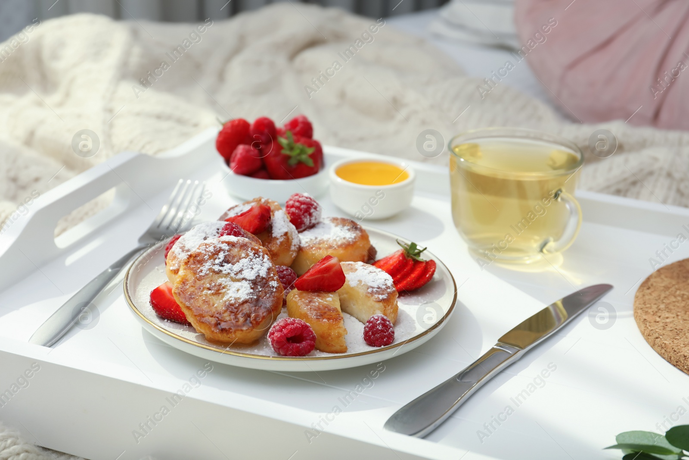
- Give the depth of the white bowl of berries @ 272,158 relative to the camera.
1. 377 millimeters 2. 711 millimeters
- 2. 711 millimeters
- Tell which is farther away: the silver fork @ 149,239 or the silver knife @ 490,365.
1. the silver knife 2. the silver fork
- 2. the silver fork
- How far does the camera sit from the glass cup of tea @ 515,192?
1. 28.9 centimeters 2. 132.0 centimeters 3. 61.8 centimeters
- 3. 61.8 centimeters
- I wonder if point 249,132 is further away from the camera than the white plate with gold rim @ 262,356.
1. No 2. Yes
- 2. Yes
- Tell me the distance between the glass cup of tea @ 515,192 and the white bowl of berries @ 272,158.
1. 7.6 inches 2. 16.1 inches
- 1. 7.6 inches
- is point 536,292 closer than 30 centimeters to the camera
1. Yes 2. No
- 2. No
